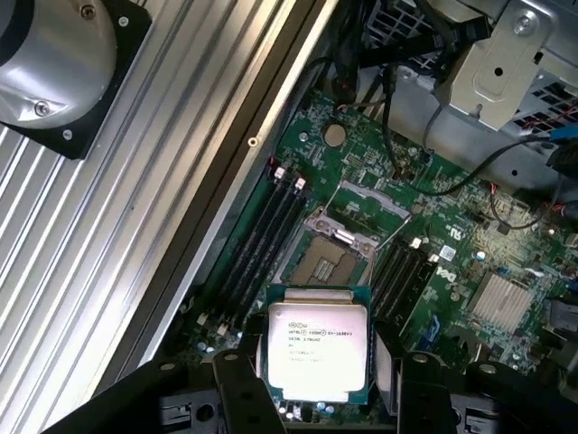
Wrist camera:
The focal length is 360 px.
The distance between the lens and the spot at <209, 226> is 0.178 m.
From the lens, the small flat square cpu at <318, 348> is about 0.138 m away.
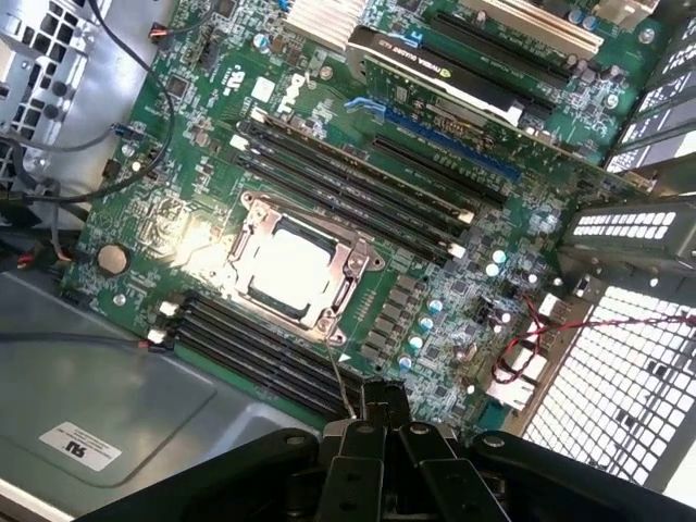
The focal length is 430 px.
The distance between the lens and the green motherboard at <196, 98> is 0.276 m.
From the lens, the cpu at <288, 261> is about 0.272 m away.
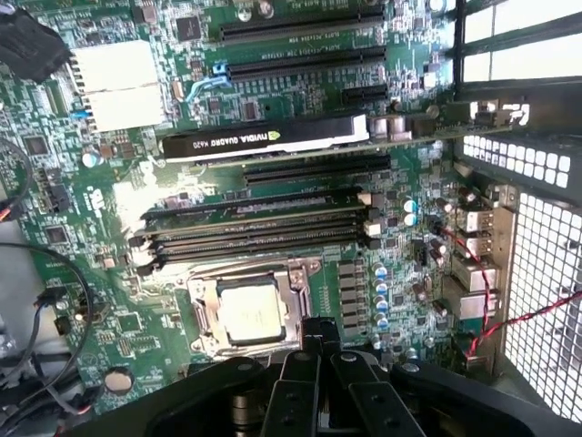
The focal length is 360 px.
The distance between the lens and the green motherboard at <118, 192> is 0.227 m.
From the lens, the small square cpu at <248, 309> is about 0.250 m away.
